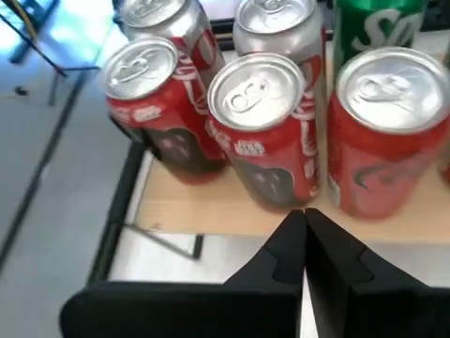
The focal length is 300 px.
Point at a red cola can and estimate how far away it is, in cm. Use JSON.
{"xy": [392, 102], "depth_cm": 14.5}
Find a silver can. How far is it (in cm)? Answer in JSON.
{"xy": [172, 19], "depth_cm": 21.6}
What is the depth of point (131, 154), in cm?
50.4
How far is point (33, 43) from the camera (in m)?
2.087
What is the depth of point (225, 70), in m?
0.176
